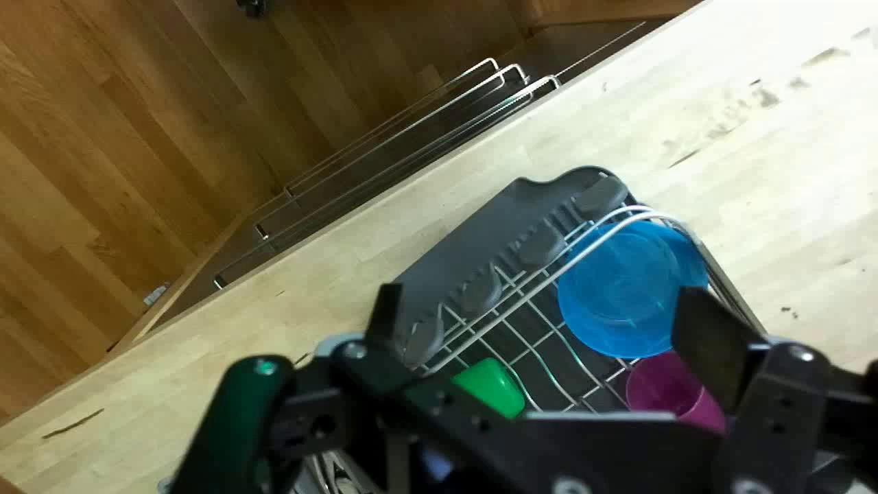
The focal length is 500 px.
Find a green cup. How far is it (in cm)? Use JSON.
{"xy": [490, 385], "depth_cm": 46.0}
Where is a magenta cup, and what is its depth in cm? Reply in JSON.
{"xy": [669, 387], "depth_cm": 53.3}
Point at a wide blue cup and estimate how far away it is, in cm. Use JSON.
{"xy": [620, 285], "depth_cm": 47.2}
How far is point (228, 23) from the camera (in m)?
1.239
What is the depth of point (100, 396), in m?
0.555
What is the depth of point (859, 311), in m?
0.565
